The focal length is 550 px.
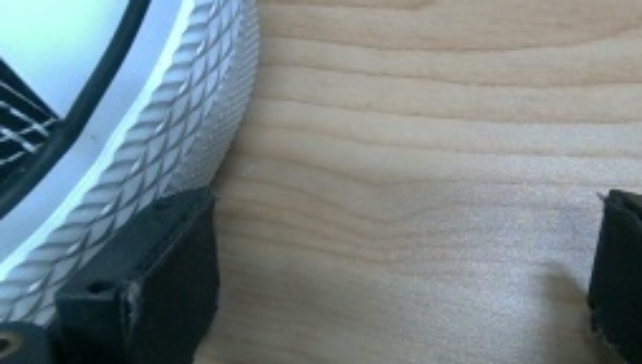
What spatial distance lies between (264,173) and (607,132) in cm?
7.7

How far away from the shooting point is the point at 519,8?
0.141 metres

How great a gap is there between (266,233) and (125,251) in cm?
4.5

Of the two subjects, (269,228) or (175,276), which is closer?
(175,276)

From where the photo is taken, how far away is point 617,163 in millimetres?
117

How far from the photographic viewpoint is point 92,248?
0.268ft

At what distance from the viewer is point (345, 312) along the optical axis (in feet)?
0.338

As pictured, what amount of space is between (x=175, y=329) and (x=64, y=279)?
2.1cm

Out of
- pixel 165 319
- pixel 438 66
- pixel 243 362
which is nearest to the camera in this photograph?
pixel 165 319

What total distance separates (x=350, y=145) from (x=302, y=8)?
45mm

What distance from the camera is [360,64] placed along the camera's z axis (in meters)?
0.134

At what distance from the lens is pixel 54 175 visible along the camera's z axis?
0.080 meters

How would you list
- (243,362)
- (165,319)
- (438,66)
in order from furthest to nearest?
(438,66) → (243,362) → (165,319)

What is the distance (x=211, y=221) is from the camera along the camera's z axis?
87mm

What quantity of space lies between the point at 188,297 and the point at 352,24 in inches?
3.50

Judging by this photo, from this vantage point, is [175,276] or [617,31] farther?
[617,31]

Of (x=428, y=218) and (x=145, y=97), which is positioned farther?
(x=428, y=218)

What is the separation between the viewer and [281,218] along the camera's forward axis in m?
0.114

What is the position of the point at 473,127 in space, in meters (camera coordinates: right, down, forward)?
(0.035, -0.012, 0.123)

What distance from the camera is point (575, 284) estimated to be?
0.338ft

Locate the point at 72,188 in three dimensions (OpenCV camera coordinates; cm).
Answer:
(-3.6, 0.1, 8.1)

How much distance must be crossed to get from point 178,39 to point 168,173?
21 mm

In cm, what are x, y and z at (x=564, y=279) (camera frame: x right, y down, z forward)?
(4.8, 1.9, 10.4)
